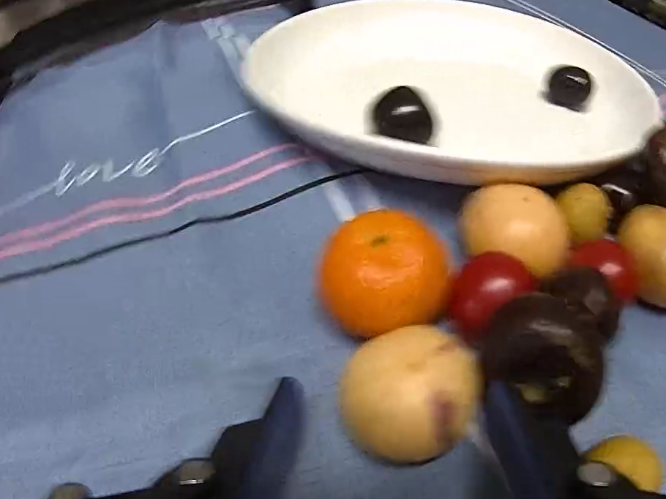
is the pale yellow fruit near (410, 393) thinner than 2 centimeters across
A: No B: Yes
A
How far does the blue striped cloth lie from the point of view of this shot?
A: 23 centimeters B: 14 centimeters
B
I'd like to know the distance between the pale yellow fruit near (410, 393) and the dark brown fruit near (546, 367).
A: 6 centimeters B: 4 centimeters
B
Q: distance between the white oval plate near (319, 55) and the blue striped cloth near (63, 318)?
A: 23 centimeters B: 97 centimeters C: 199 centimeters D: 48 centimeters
A
